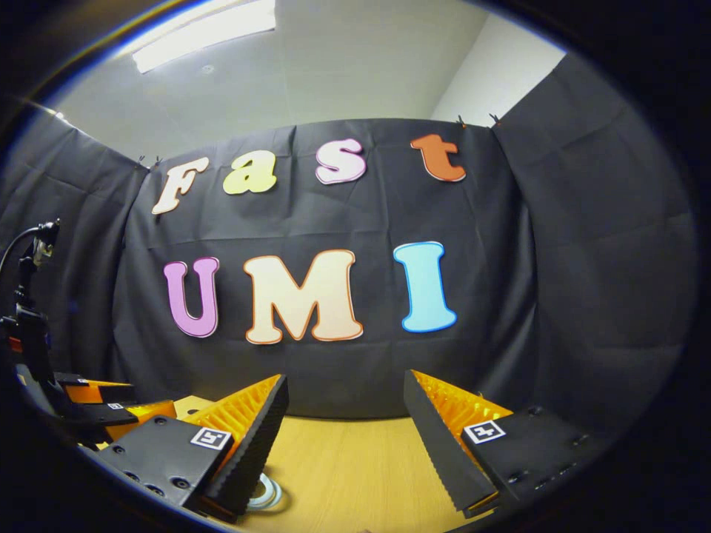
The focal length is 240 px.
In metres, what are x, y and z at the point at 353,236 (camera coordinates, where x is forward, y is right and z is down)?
(0.762, -0.005, -0.110)

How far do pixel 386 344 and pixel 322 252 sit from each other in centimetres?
38.0

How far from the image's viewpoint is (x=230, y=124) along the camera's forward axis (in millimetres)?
1862

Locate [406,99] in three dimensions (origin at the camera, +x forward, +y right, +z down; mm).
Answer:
(1775, 531, -1902)

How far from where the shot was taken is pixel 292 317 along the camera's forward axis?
2.248 ft

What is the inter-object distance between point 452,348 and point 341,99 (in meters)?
2.461

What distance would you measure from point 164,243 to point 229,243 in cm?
35.2

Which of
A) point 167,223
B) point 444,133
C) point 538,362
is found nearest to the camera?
point 538,362

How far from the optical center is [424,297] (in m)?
0.701

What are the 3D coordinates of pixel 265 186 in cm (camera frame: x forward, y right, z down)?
(82.6, -34.5, -35.7)

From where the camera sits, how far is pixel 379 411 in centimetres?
63.0

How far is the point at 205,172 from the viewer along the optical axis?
0.856 m

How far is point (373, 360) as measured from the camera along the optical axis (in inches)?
25.75

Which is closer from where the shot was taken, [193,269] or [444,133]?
[193,269]

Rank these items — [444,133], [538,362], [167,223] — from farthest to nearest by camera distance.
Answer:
[444,133], [167,223], [538,362]

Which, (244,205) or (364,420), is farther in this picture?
(244,205)

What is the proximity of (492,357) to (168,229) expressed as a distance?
138.8cm

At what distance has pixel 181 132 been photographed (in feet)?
5.635

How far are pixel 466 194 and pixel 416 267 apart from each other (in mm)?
394

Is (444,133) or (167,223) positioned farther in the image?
(444,133)

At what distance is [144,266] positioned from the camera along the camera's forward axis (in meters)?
0.727

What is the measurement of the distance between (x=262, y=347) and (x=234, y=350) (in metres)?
0.109

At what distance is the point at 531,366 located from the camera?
63.4 cm
